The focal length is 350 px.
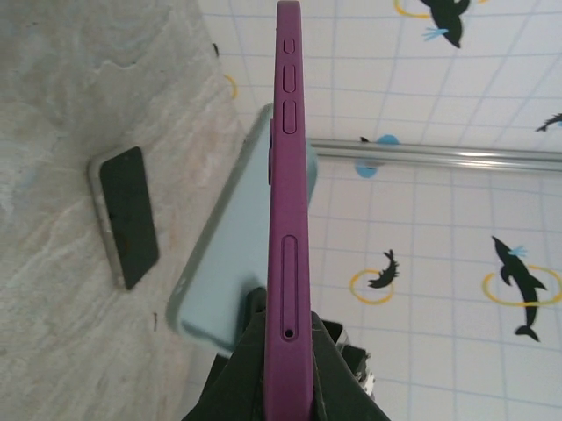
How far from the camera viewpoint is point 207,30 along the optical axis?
1.687 feet

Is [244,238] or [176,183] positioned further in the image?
[176,183]

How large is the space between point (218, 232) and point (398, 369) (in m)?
0.547

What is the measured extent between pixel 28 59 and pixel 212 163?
35.2cm

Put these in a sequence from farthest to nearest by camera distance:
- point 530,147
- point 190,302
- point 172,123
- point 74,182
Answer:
point 530,147 → point 172,123 → point 74,182 → point 190,302

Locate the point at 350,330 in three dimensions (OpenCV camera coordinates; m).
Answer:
(0.129, 0.216, 0.628)

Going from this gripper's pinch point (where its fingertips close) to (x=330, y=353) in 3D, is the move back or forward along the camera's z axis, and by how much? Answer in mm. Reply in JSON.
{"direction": "back", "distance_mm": 27}

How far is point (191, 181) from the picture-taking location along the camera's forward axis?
1.679 ft

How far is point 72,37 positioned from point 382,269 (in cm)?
58.9

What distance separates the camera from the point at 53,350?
0.285 meters

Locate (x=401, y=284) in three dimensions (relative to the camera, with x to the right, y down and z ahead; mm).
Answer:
(229, 137, 647)

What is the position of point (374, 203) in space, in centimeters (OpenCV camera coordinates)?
(19.7, -1.7, 71.7)

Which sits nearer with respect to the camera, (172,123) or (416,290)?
(172,123)

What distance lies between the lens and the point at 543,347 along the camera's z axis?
1.891 feet

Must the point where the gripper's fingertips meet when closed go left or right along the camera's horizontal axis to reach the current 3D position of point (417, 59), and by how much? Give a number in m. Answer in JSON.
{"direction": "right", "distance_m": 0.213}

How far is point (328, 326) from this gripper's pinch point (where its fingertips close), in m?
0.195

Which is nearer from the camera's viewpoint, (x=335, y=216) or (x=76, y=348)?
(x=76, y=348)

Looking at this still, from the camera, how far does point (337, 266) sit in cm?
67.7

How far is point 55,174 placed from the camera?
0.271 meters

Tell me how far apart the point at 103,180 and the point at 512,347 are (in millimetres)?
673

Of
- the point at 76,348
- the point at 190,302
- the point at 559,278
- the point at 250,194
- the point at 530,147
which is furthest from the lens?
the point at 530,147

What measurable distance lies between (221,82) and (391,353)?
55.7cm

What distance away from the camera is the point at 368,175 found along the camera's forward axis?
74.4 centimetres

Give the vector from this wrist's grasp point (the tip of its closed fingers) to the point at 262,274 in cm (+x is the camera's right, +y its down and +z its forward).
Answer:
(-1.2, 0.5, 11.3)

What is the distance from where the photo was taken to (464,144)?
69.7 cm

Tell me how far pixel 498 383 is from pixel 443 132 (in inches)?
18.02

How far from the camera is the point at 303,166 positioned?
3.34 inches
